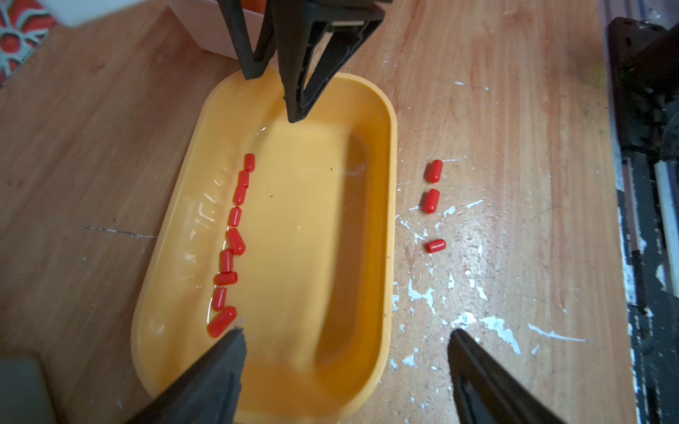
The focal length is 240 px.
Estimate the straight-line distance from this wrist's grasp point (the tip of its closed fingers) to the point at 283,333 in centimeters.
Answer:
13.4

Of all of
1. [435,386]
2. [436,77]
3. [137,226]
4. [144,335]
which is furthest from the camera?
[436,77]

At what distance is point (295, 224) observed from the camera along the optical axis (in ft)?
0.773

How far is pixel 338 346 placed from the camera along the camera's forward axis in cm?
20.4

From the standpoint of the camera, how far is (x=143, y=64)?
0.975 ft

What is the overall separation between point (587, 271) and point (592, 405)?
10.5 cm

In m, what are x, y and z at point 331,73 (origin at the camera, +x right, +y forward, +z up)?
(-0.007, 0.166, 0.086)

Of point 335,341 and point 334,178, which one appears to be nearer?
point 335,341

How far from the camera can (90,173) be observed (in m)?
0.252

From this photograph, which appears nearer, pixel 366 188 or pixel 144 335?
pixel 144 335

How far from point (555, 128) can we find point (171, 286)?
0.415 m

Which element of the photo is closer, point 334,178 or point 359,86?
point 359,86

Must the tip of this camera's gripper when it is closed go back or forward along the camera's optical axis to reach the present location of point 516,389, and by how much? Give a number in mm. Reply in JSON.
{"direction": "back", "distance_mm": 31}

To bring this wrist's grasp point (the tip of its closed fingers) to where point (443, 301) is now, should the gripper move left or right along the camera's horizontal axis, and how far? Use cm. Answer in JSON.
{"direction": "right", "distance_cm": 9.2}

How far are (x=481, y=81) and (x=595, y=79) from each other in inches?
5.80

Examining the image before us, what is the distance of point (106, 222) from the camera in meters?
0.236

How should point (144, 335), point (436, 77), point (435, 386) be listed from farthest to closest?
point (436, 77) > point (435, 386) > point (144, 335)

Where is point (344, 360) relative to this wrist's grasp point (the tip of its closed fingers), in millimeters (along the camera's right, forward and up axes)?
(2, 102, -70)

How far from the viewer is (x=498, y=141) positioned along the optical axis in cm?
27.0

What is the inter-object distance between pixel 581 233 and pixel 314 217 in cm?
26.8

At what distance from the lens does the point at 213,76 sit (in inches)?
11.50

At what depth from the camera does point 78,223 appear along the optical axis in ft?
0.772

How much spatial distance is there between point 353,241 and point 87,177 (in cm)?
28.7

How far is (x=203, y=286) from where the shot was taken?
215 mm

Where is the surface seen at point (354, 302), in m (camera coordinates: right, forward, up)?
(0.011, 0.215, -0.082)

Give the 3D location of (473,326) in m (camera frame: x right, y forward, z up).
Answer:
(0.116, 0.211, -0.100)

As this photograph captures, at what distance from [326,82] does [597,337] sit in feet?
1.009
